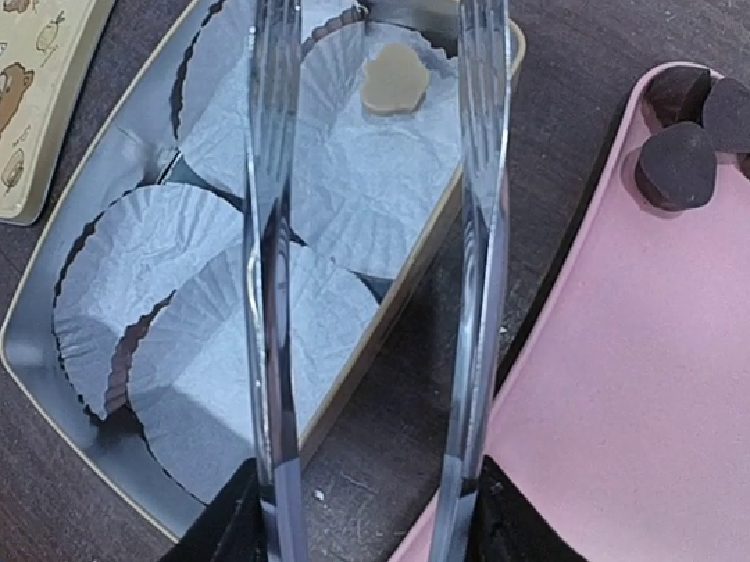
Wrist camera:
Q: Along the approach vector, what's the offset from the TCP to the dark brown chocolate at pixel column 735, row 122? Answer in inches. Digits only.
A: 3.2
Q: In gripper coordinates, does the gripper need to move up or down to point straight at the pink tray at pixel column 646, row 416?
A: down
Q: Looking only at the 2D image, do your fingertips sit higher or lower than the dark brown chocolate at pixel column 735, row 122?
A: lower
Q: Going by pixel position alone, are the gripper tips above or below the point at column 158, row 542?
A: above
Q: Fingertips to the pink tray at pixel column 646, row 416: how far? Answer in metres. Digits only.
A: 0.113
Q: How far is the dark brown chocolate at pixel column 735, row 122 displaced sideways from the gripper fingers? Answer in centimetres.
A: 14.2 right
